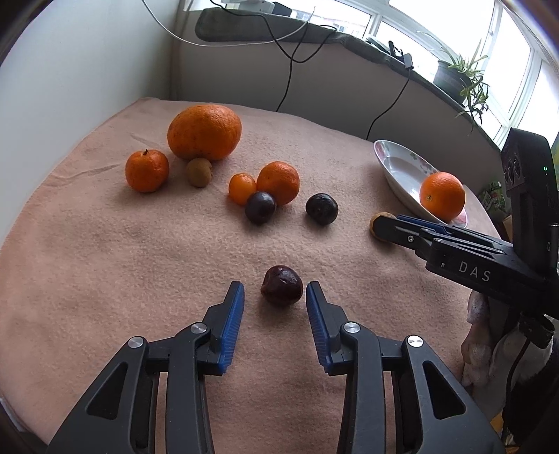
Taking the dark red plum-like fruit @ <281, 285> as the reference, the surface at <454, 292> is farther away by 4.6cm.
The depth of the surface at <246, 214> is 16.1cm.
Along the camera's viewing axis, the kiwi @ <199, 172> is 16.7cm out.
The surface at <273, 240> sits 15.5cm from the camera.
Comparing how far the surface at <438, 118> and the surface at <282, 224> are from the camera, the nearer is the surface at <282, 224>.
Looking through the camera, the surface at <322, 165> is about 24.2cm away.
